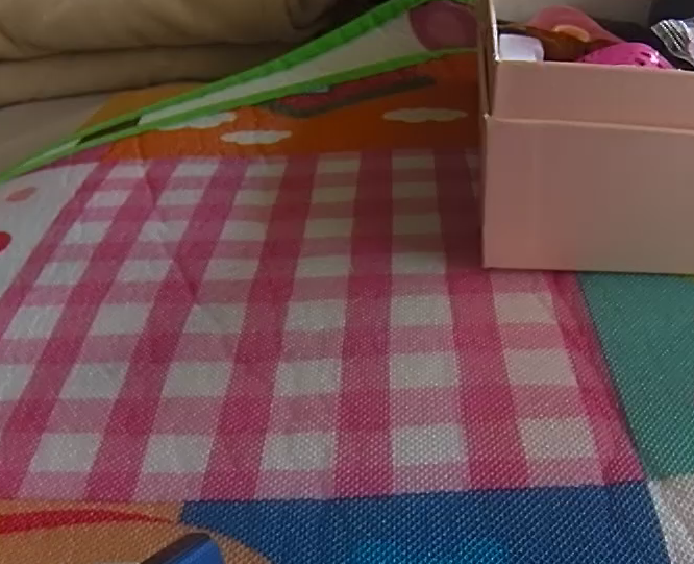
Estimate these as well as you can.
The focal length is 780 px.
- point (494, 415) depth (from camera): 190 mm.
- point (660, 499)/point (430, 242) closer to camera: Point (660, 499).
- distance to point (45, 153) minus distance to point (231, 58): -246 mm.
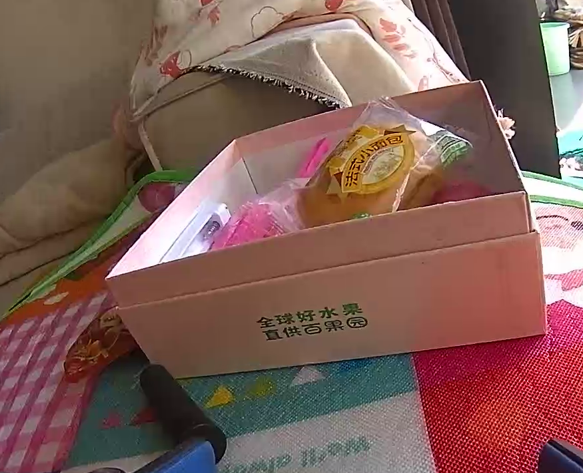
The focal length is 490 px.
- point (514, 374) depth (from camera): 174 mm.
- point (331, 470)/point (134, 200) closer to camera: Point (331, 470).
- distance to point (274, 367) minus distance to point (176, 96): -250 mm.
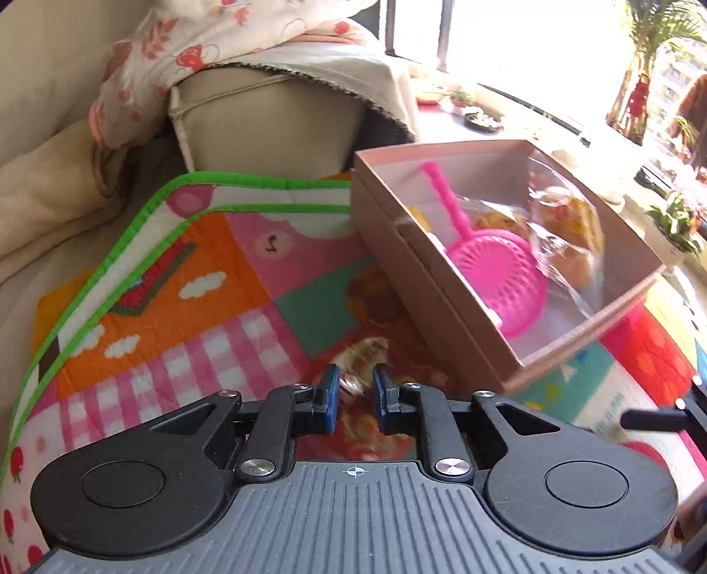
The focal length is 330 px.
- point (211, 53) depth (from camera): 246 mm.
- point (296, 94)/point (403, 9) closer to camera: Point (296, 94).
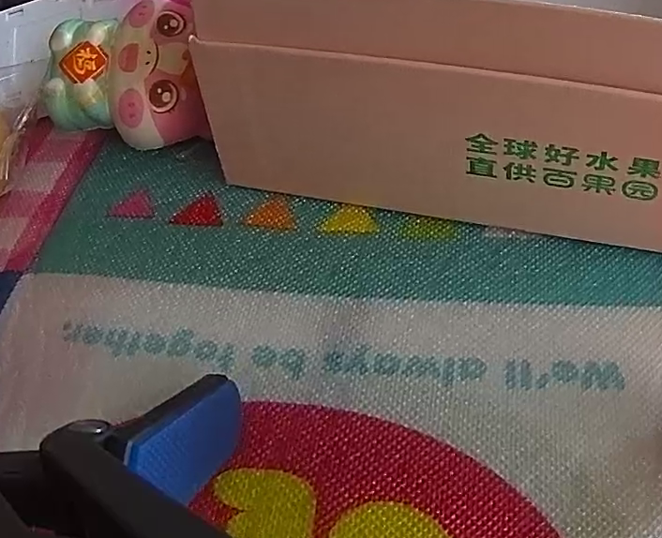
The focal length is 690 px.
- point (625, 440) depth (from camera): 139 mm.
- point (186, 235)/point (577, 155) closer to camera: Point (577, 155).
